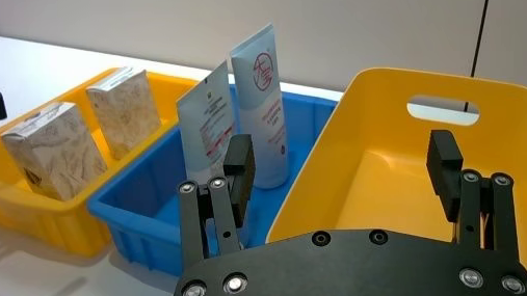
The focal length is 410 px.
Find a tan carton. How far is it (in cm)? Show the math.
Position in the image: (125, 110)
Endpoints: (99, 122), (153, 99)
Size in pixels = sqrt((153 - 99)^2 + (122 - 99)^2) = 59 px
Actual size ≈ 6.5 cm
Distance from the camera = focal length * actual size / size in pixels = 410 * 6.5 / 59 = 45.2 cm
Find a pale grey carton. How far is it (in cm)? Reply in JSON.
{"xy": [55, 152], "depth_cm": 37.5}
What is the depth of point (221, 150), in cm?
33.5
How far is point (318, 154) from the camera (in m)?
0.349
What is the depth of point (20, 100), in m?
0.628
